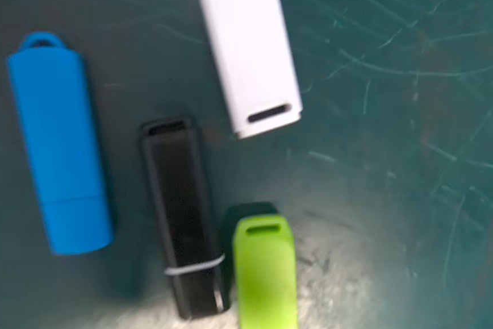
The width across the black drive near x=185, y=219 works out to 17 mm.
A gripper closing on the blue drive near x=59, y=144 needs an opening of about 19 mm.
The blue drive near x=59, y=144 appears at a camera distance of 104 mm.
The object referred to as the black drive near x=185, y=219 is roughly 57 mm long.
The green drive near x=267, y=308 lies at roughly 119 mm from the camera.
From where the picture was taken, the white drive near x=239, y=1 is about 101 mm away.
